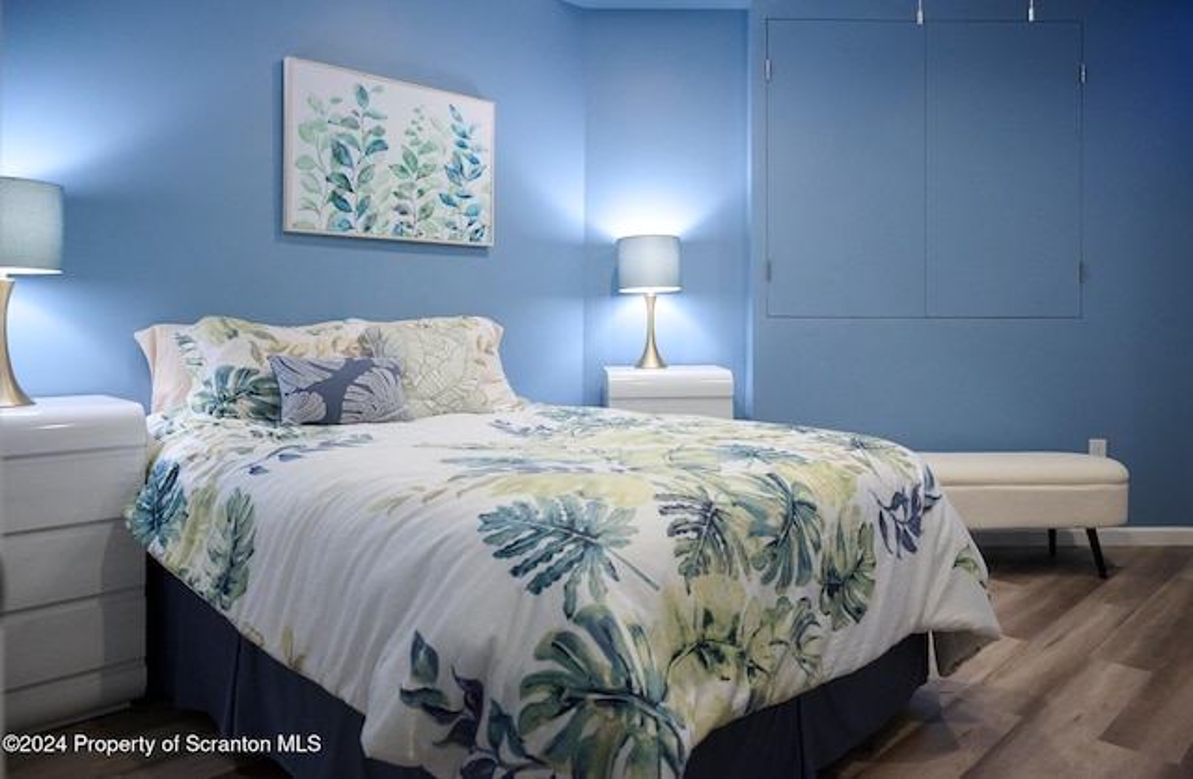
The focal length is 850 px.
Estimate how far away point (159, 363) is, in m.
2.698
